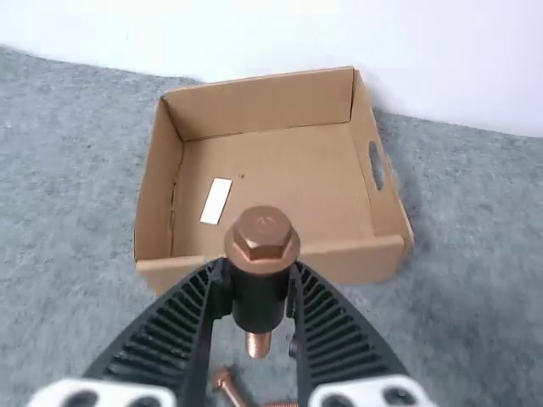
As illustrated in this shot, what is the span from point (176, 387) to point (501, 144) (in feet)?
1.299

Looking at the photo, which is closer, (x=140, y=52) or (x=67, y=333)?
(x=67, y=333)

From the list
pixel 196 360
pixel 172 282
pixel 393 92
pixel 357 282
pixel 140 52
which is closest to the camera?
pixel 196 360

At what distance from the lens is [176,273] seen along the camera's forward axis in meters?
0.264

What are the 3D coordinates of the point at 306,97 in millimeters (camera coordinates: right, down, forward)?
(27, -104, 375)

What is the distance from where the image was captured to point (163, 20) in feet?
1.375

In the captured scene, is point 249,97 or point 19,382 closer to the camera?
point 19,382

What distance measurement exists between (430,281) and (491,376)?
7.5 cm

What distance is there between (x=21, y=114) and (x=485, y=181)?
526 mm

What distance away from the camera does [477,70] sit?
0.349 meters

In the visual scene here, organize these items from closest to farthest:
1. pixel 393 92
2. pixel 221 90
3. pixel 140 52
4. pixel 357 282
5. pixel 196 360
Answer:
pixel 196 360 < pixel 357 282 < pixel 221 90 < pixel 393 92 < pixel 140 52

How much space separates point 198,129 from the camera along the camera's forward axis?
1.302 ft

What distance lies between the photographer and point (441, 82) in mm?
370

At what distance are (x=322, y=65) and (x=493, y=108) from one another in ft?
0.567

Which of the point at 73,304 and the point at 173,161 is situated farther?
the point at 173,161

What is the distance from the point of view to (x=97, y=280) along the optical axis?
0.333 metres

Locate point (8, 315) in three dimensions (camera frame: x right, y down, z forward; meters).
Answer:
(-0.228, 0.094, 0.322)

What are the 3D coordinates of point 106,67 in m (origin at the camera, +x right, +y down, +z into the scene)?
(-0.229, -0.180, 0.507)

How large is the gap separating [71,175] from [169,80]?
6.61 inches

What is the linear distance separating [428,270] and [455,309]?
35 millimetres

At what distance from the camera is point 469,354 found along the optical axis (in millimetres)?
275

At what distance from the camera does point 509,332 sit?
280mm

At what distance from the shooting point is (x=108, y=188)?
388mm
